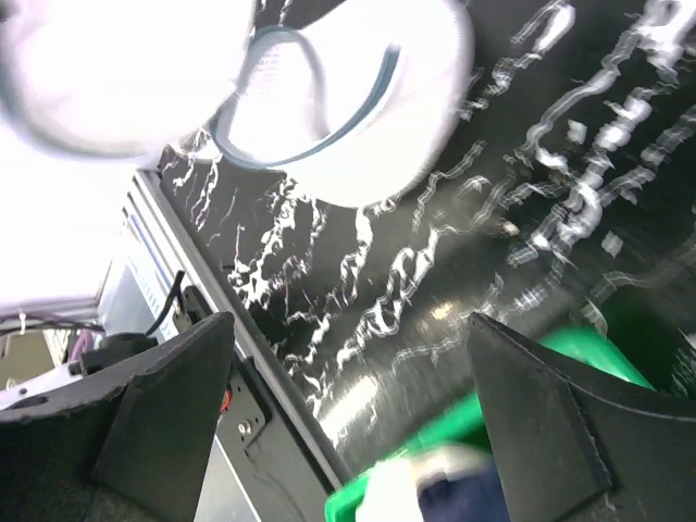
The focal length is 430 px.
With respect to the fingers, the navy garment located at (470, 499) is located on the right.
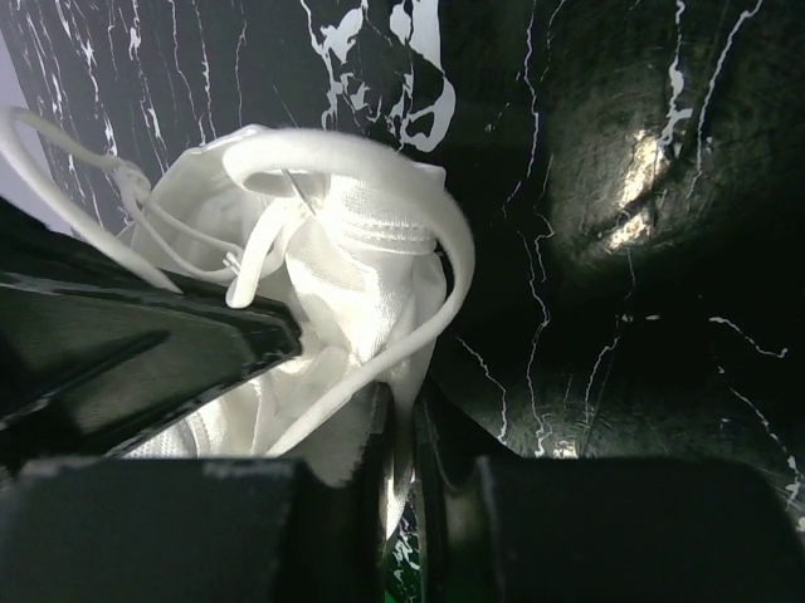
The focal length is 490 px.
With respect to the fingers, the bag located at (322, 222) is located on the left.
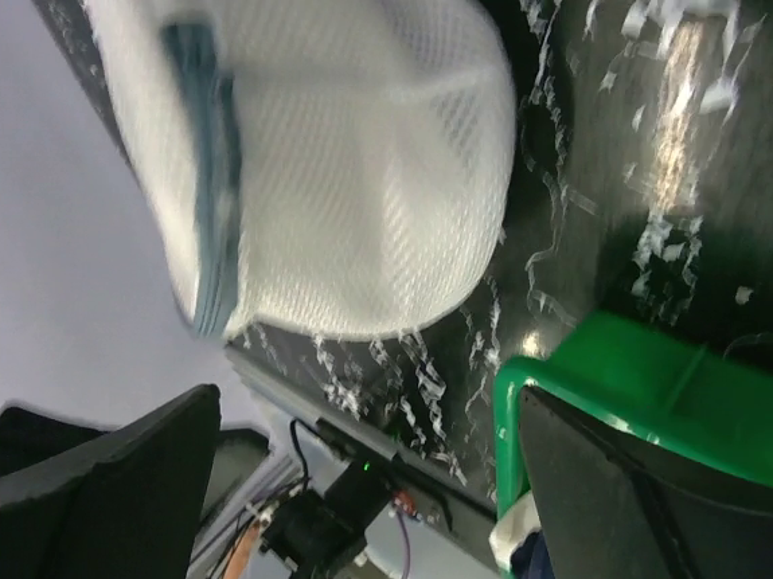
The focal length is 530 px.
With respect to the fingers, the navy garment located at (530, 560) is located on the right.
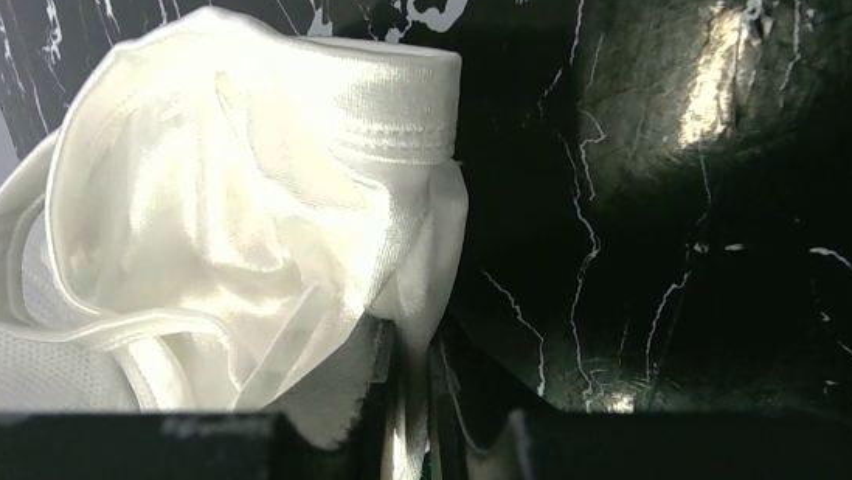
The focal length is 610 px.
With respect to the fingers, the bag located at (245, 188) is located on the left.
